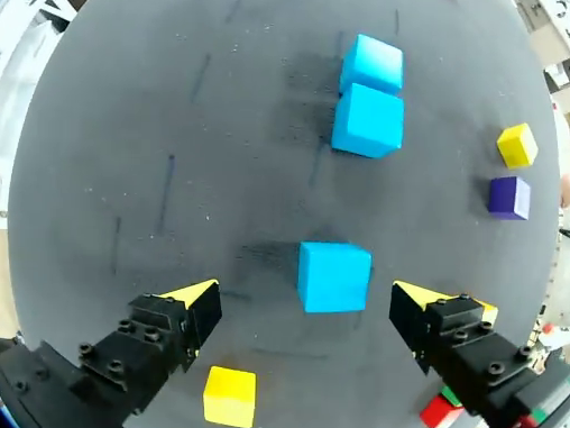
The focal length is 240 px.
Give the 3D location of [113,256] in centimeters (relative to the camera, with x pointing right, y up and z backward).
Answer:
(-11.2, -3.0, -12.3)

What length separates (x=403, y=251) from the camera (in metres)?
0.14

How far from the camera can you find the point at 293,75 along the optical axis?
0.13 meters

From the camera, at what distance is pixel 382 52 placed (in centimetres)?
10.4

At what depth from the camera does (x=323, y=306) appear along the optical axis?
0.328 feet

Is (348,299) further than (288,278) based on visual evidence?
No

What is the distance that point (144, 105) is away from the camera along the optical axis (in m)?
0.12

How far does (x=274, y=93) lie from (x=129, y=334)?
0.458 feet

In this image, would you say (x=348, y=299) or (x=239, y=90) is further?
(x=239, y=90)

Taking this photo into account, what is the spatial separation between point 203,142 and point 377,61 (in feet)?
0.36

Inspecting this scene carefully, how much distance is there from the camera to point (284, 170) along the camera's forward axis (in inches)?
5.14

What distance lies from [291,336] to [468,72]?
0.27m

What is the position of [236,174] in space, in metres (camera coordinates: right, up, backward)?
(-0.027, 0.022, -0.129)

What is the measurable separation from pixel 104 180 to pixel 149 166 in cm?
3.8

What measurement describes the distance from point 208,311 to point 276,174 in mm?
80

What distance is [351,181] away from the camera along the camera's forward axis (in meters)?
0.13

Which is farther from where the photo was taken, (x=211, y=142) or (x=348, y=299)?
(x=211, y=142)

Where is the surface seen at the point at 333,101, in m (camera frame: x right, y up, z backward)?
(0.029, 0.069, -0.132)

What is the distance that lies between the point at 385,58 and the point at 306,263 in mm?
119

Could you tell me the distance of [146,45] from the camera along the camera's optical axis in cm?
12.0

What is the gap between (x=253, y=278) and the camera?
0.13 metres
